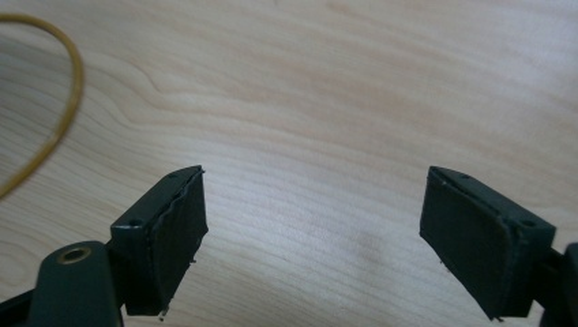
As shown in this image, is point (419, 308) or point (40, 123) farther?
point (40, 123)

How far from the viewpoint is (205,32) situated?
0.200 meters

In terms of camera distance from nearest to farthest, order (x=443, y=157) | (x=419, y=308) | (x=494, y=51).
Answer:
(x=419, y=308)
(x=443, y=157)
(x=494, y=51)

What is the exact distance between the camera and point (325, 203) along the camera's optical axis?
6.02 inches

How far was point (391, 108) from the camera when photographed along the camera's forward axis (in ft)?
0.564

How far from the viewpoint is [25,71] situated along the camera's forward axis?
194mm

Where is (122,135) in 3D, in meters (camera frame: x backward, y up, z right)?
(-0.172, 0.016, -0.097)

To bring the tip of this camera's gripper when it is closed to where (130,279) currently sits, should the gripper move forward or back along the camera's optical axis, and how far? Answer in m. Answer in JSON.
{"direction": "back", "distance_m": 0.047}

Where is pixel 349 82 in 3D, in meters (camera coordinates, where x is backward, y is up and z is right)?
(-0.179, 0.049, 0.037)

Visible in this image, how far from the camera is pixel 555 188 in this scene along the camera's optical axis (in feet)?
0.491

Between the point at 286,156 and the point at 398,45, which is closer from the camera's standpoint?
the point at 286,156

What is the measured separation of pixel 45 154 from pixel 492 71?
266mm

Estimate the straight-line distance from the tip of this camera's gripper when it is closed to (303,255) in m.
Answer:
0.050

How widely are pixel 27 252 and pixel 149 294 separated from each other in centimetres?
13.1

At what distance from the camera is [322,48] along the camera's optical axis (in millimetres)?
190

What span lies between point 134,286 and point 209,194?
0.093 metres

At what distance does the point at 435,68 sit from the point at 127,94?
0.190 metres

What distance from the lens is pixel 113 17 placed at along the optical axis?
8.28 inches

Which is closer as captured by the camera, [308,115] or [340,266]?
[340,266]

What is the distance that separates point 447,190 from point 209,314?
116 mm

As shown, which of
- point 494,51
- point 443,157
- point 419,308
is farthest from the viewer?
point 494,51

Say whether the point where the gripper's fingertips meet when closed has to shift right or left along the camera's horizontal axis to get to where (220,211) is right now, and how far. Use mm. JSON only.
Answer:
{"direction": "left", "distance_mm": 44}

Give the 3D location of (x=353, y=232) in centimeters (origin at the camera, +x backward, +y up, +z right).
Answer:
(-14.7, -3.4, 3.2)

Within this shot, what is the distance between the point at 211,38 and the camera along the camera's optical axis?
0.648ft

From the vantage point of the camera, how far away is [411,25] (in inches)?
7.65

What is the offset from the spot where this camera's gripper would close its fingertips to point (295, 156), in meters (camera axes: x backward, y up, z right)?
(-0.051, 0.011, -0.005)

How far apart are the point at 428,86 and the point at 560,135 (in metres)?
0.073
